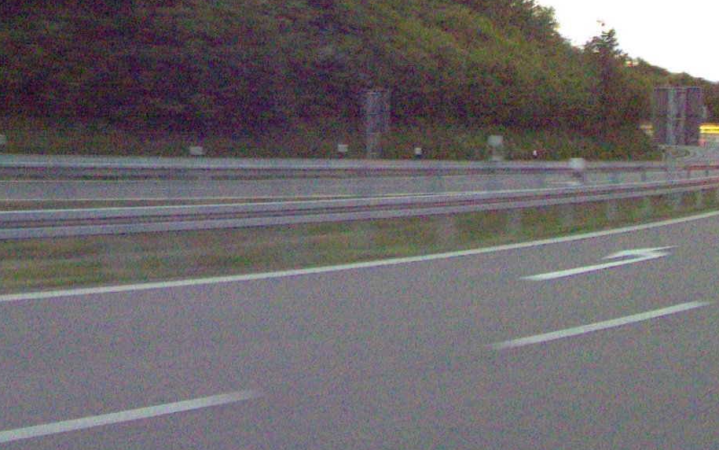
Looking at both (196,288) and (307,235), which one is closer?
(196,288)

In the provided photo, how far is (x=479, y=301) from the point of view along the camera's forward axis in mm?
8256

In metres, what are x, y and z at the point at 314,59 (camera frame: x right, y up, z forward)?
(-1.86, 6.53, 31.39)

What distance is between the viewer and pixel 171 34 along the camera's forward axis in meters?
24.9

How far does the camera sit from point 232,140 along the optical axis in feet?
90.1

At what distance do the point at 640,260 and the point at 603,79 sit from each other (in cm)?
4967

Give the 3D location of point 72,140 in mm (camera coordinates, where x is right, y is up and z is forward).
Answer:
(-8707, 2442, 22540)

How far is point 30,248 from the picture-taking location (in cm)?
1011

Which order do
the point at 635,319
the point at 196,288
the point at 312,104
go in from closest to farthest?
1. the point at 635,319
2. the point at 196,288
3. the point at 312,104

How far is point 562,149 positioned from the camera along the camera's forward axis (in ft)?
157

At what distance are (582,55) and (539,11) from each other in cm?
706

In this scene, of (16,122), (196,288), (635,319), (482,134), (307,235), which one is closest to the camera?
(635,319)

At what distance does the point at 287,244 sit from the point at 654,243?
625cm

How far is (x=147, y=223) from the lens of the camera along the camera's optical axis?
31.2 feet

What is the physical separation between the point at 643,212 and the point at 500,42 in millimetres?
35834

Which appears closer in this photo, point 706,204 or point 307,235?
point 307,235

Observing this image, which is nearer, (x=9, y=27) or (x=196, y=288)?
(x=196, y=288)

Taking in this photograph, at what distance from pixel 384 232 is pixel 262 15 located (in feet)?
61.2

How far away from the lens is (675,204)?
73.2 feet

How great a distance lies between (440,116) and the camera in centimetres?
3957

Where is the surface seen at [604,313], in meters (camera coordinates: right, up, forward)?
(2.32, -0.80, 7.89)

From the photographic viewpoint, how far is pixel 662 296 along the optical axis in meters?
8.90

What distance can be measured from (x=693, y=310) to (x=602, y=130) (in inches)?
2031
